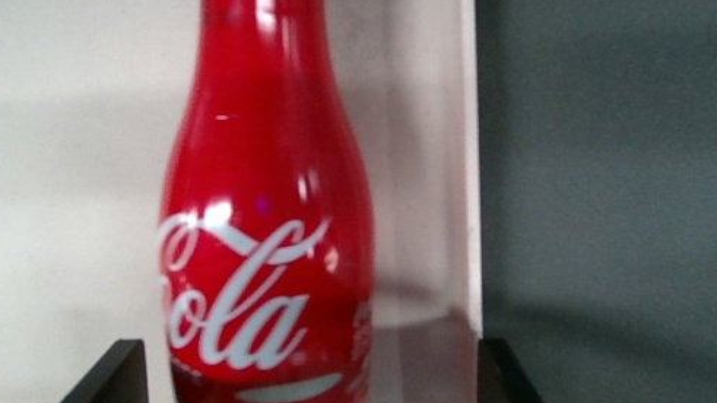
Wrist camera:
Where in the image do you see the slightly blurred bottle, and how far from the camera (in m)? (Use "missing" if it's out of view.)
[265, 229], 0.118 meters
